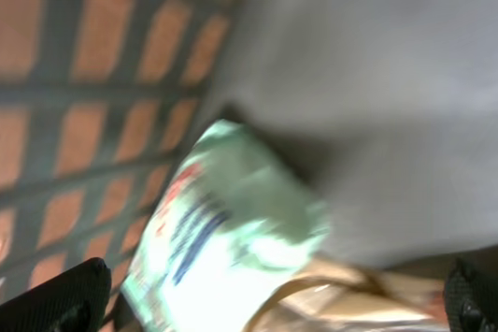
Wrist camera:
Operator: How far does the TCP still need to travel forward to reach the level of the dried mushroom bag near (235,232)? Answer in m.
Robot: 0.034
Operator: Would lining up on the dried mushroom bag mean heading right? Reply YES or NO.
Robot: NO
